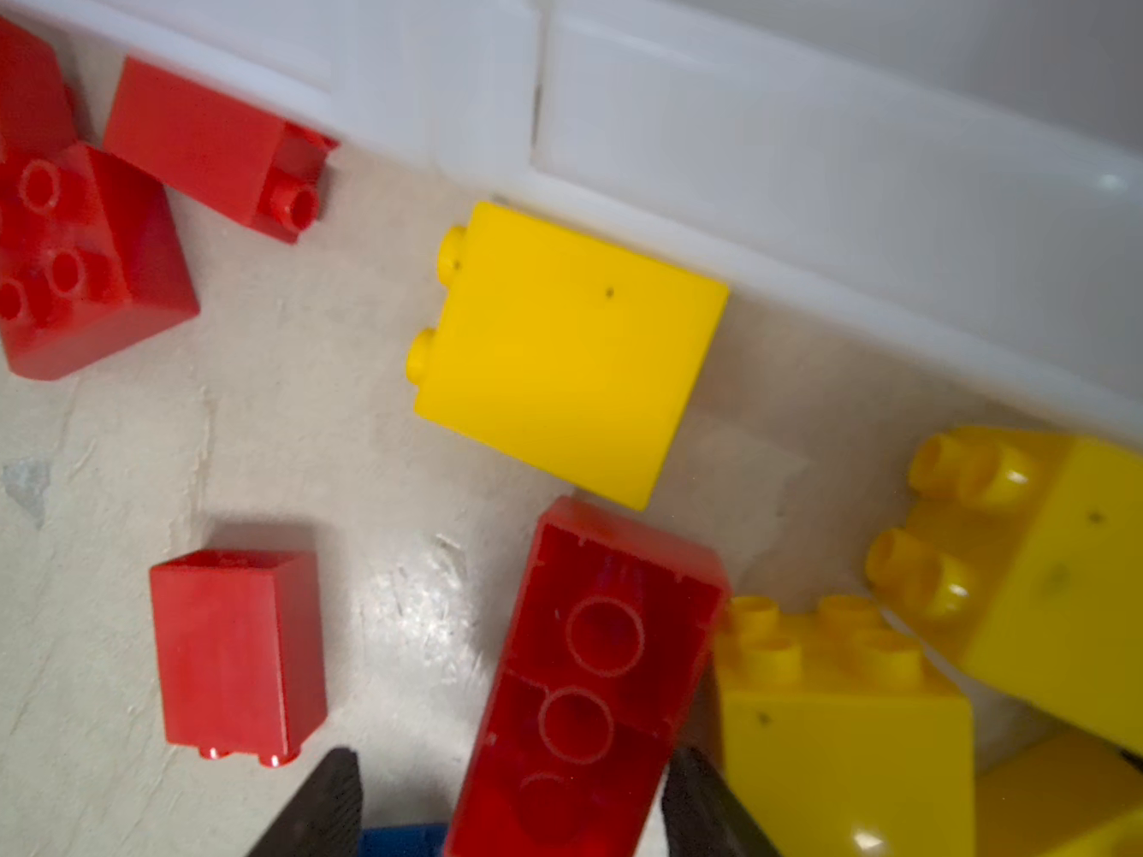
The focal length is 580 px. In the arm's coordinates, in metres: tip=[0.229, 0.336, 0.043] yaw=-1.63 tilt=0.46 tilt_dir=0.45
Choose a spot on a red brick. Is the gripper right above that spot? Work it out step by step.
Red brick: at (589, 664)
Spot straight below the gripper: (528, 759)
Error right in the picture ≈ 0.011 m
Error up in the picture ≈ 0.019 m
Picture right, in the arm's axes = (cos(yaw), sin(yaw)) = (cos(-1.63), sin(-1.63)) = (-0.059, -0.998)
Picture up, in the arm's axes = (-sin(yaw), cos(yaw)) = (0.998, -0.059)
Move = error right · picture right + error up · picture up = 0.011 · (-0.059, -0.998) + 0.019 · (0.998, -0.059) = (0.018, -0.012) m
Target = tip + move = (0.229, 0.336) + (0.018, -0.012) = (0.247, 0.324) m
Length of the move = √(0.018² + (-0.012)²) = 0.022 m
Lined up (within 0.02 m)? 0.022 ≥ 0.02, so no
